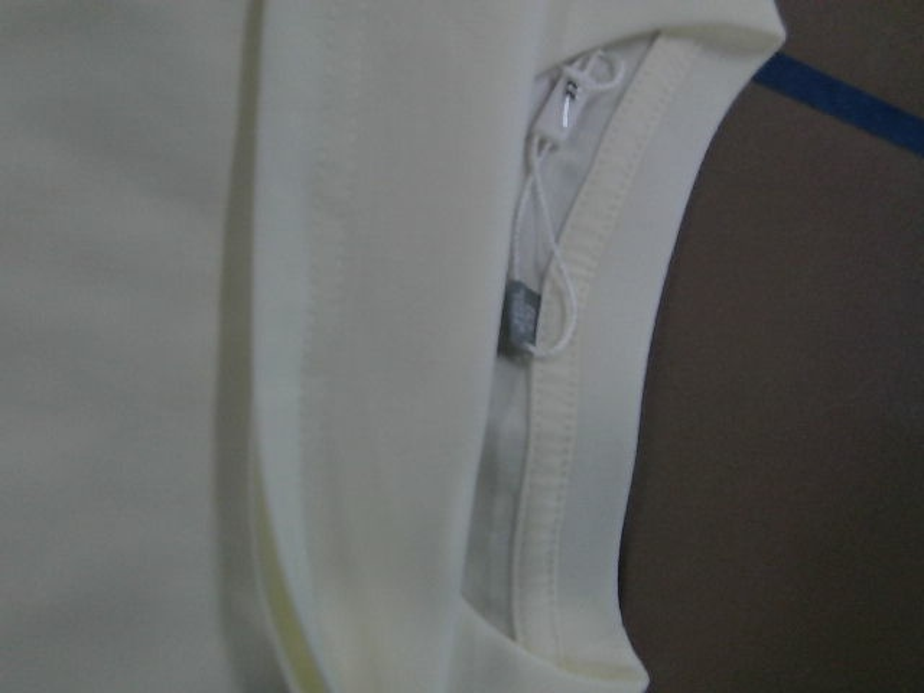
> Looking at this photo, what's the depth of the small label located at column 519, row 321? Answer in millimetres.
153 mm
> Whats the length of the small label located at column 519, row 321
Answer in millimetres.
17 mm
